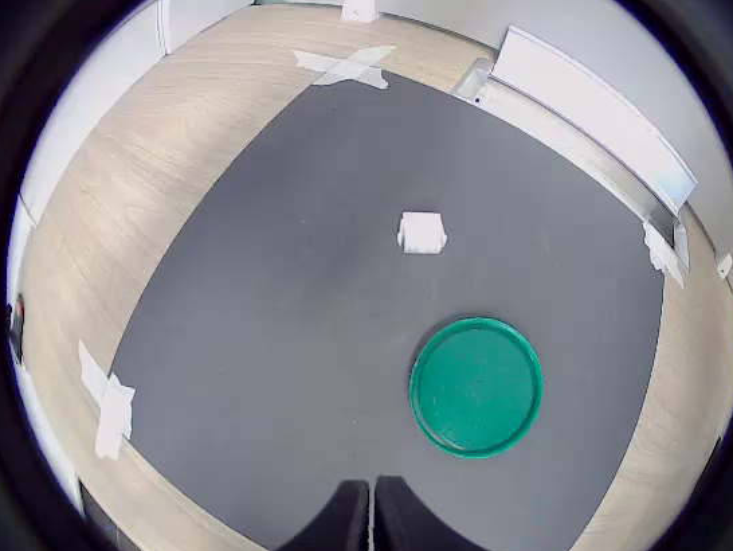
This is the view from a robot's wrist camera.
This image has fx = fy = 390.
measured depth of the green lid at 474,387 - 212 millimeters
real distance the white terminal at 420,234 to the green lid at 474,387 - 100 millimeters
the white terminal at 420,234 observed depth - 238 millimeters
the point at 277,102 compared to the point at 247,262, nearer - The point at 247,262
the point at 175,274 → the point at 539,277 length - 254 millimeters
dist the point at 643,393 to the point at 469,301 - 188 millimeters
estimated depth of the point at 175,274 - 232 millimeters
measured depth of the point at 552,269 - 246 millimeters
